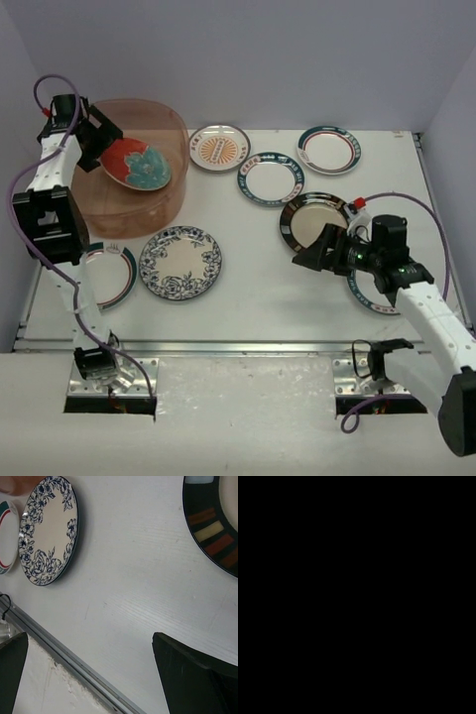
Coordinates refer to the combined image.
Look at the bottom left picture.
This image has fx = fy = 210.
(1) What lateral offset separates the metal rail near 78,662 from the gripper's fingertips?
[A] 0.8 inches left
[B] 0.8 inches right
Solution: [A] 0.8 inches left
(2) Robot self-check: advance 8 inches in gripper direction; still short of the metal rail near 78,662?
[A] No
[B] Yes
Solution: [A] No
